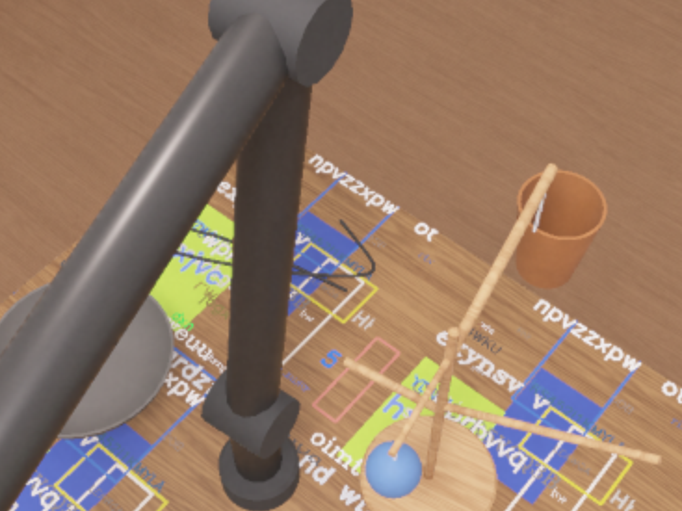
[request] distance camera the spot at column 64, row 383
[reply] approx. 492 millimeters
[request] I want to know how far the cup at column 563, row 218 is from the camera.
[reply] approx. 999 millimeters
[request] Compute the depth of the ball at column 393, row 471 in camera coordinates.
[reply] approx. 760 millimeters
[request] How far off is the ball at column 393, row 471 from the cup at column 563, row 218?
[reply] approx. 354 millimeters
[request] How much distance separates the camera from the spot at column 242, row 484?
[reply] approx. 944 millimeters
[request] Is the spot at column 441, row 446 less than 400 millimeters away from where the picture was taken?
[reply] nope
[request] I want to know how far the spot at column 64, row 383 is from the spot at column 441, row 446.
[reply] approx. 559 millimeters
